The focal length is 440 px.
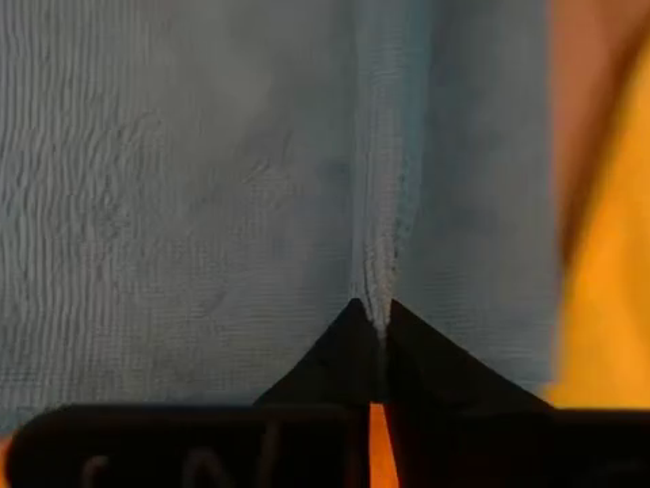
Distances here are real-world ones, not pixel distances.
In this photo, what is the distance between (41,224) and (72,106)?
32mm

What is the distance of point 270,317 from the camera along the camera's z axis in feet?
0.396

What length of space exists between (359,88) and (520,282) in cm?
7.7

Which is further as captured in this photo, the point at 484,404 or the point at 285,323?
the point at 285,323

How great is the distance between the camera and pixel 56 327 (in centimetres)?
11.2

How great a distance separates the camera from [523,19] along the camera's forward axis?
14.5cm

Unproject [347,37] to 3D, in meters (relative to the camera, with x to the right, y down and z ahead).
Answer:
(0.007, -0.061, 0.130)

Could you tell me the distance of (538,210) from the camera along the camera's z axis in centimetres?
13.9

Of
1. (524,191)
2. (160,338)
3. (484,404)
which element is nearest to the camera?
(484,404)

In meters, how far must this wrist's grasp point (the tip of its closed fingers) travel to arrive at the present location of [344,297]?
0.016

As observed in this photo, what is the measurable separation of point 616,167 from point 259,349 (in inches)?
5.13

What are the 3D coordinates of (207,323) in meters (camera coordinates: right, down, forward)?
(-0.031, 0.021, 0.119)

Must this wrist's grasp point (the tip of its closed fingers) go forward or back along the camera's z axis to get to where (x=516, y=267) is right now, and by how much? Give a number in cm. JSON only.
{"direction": "forward", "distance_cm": 2.5}

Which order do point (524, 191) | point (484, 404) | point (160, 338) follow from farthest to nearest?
point (524, 191), point (160, 338), point (484, 404)

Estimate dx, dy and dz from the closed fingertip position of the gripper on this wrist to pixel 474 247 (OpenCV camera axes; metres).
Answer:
(0.032, -0.019, 0.025)

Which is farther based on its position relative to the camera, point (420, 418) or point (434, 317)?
point (434, 317)

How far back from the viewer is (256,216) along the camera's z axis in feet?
0.413

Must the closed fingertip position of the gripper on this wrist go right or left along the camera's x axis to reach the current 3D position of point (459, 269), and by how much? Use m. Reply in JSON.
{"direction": "right", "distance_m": 0.027}

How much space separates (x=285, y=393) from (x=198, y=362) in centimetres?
6.2

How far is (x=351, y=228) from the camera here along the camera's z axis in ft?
0.411

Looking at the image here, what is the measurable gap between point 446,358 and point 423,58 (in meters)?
0.101

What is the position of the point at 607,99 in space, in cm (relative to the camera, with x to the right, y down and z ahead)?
(9.8, -5.0, 14.8)

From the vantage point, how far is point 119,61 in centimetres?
12.2

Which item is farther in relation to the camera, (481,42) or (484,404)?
(481,42)

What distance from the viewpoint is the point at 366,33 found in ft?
0.427

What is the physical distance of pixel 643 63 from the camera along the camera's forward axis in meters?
0.148
